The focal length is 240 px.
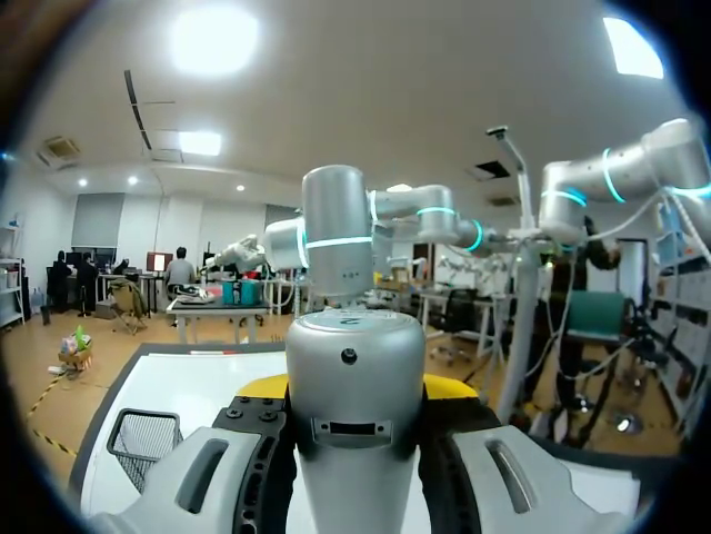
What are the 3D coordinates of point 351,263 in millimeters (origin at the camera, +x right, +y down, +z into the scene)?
(-13, -17, 321)

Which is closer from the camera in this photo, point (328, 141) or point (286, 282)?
point (328, 141)

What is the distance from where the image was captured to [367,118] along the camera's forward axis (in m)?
2.11

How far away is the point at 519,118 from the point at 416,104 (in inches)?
41.38

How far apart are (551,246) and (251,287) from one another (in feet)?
5.55

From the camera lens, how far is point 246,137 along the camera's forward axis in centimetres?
237.9

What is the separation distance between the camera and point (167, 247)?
135.09 inches

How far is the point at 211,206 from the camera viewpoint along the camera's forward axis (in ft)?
13.00

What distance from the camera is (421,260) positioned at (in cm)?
568.7

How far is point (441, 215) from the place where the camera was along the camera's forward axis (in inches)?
26.54

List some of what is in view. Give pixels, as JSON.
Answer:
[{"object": "probe", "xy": [353, 413]}]

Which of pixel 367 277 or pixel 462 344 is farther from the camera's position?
pixel 462 344

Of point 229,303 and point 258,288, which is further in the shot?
point 258,288

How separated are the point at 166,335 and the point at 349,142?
11.801 feet

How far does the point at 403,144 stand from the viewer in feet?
8.42

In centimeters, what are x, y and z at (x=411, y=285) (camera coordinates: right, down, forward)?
(99.3, 19.8, 458.0)

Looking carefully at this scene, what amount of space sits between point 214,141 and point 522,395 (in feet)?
12.68

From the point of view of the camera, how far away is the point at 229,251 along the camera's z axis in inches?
57.25
